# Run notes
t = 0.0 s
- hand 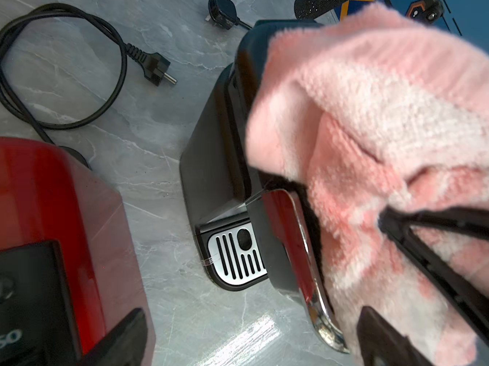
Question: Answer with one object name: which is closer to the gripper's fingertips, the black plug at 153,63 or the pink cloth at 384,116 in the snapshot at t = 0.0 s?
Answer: the pink cloth

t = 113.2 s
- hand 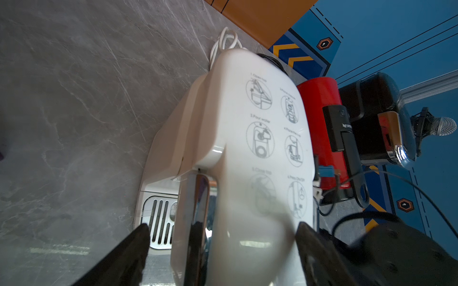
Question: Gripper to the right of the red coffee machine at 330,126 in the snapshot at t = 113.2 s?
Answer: no

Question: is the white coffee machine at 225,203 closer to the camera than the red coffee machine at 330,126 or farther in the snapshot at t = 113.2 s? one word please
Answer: closer

